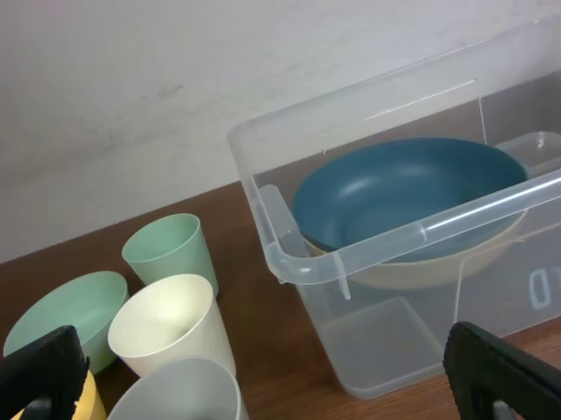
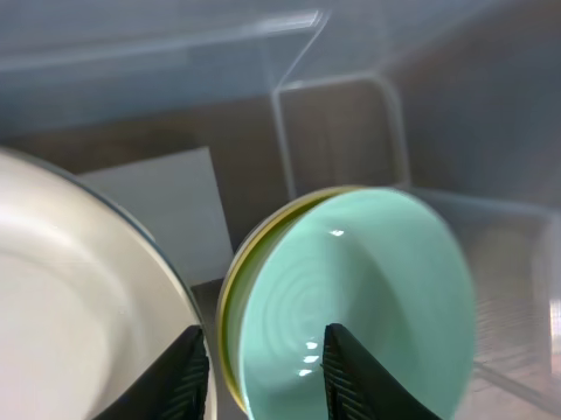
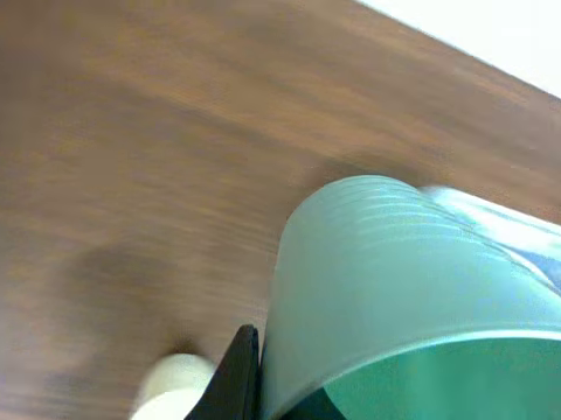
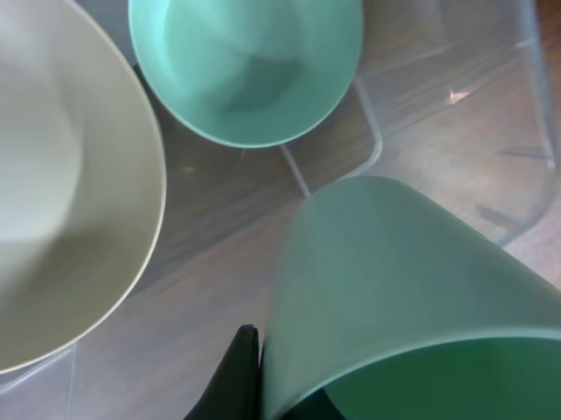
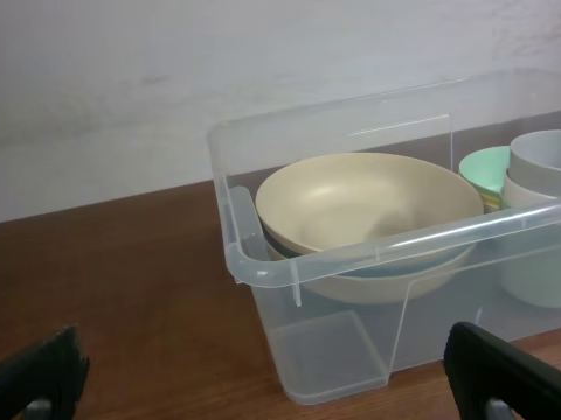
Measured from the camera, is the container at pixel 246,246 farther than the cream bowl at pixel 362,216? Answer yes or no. No
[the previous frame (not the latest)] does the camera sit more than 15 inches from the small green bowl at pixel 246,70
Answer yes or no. No
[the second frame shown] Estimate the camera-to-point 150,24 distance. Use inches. Around 7.4 inches
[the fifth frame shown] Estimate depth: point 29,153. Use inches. Around 21.9 inches
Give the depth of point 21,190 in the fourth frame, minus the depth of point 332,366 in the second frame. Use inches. 5.1 inches
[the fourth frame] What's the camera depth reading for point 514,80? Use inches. Around 12.9 inches
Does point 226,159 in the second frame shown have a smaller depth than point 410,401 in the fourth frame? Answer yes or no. No
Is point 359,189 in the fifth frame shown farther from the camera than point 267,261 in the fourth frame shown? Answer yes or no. Yes
